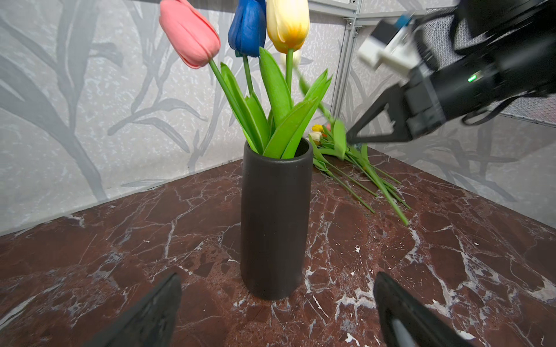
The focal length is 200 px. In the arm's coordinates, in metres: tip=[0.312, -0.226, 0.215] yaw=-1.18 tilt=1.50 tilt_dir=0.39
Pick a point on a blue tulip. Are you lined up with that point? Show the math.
Blue tulip: pixel (248, 29)
Where the gripper would land, going straight down: below the image
Error right in the image ≈ -0.026 m
Error up in the image ≈ 0.148 m
Image right, in the arm's axes = (cos(yaw), sin(yaw)) = (cos(-1.18), sin(-1.18)) = (0.381, -0.925)
Image up, in the arm's axes = (-sin(yaw), cos(yaw)) = (0.925, 0.381)
Move = error right × image right + error up × image up = -0.026 × (0.381, -0.925) + 0.148 × (0.925, 0.381) = (0.127, 0.080) m
Target = tip + move = (0.312, -0.226) + (0.127, 0.080) = (0.439, -0.146) m
Length of the move = √(0.127² + 0.080²) = 0.150 m
Lined up (within 0.02 m)? 0.150 ≥ 0.02, so no
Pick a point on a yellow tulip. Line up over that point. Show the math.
Yellow tulip: pixel (286, 12)
Where the gripper would land, going straight down: below the image
Error right in the image ≈ 0.007 m
Error up in the image ≈ 0.131 m
Image right, in the arm's axes = (cos(yaw), sin(yaw)) = (cos(-1.18), sin(-1.18)) = (0.381, -0.925)
Image up, in the arm's axes = (-sin(yaw), cos(yaw)) = (0.925, 0.381)
Move = error right × image right + error up × image up = 0.007 × (0.381, -0.925) + 0.131 × (0.925, 0.381) = (0.124, 0.043) m
Target = tip + move = (0.312, -0.226) + (0.124, 0.043) = (0.436, -0.183) m
Length of the move = √(0.124² + 0.043²) = 0.131 m
Lined up before the move (within 0.02 m)? 0.131 ≥ 0.02, so no
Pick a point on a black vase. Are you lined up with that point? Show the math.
Black vase: pixel (276, 180)
Where the gripper would land, going straight down: below the image
Error right in the image ≈ 0.003 m
Error up in the image ≈ 0.102 m
Image right, in the arm's axes = (cos(yaw), sin(yaw)) = (cos(-1.18), sin(-1.18)) = (0.381, -0.925)
Image up, in the arm's axes = (-sin(yaw), cos(yaw)) = (0.925, 0.381)
Move = error right × image right + error up × image up = 0.003 × (0.381, -0.925) + 0.102 × (0.925, 0.381) = (0.095, 0.036) m
Target = tip + move = (0.312, -0.226) + (0.095, 0.036) = (0.407, -0.190) m
Length of the move = √(0.095² + 0.036²) = 0.102 m
Lined up (within 0.02 m)? 0.102 ≥ 0.02, so no
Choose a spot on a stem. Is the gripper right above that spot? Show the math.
Stem: pixel (250, 86)
Where the gripper would land, going straight down: below the image
Error right in the image ≈ -0.026 m
Error up in the image ≈ 0.153 m
Image right, in the arm's axes = (cos(yaw), sin(yaw)) = (cos(-1.18), sin(-1.18)) = (0.381, -0.925)
Image up, in the arm's axes = (-sin(yaw), cos(yaw)) = (0.925, 0.381)
Move = error right × image right + error up × image up = -0.026 × (0.381, -0.925) + 0.153 × (0.925, 0.381) = (0.132, 0.082) m
Target = tip + move = (0.312, -0.226) + (0.132, 0.082) = (0.444, -0.144) m
Length of the move = √(0.132² + 0.082²) = 0.155 m
Lined up (within 0.02 m)? 0.155 ≥ 0.02, so no
